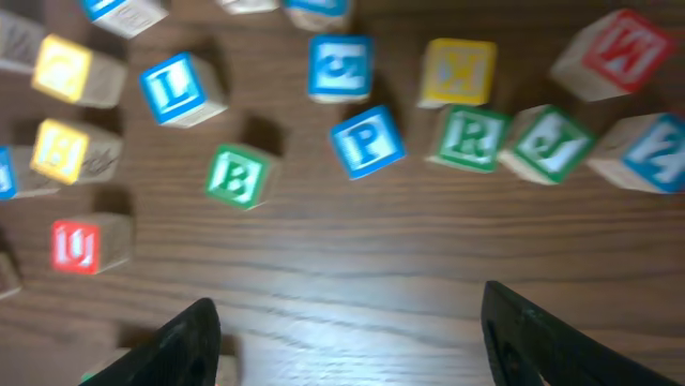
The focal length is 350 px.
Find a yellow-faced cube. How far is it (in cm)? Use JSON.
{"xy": [60, 148], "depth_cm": 20.3}
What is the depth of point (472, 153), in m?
0.178
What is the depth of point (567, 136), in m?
0.171
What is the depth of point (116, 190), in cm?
23.5
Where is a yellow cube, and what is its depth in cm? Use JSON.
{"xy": [460, 59], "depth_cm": 17.3}
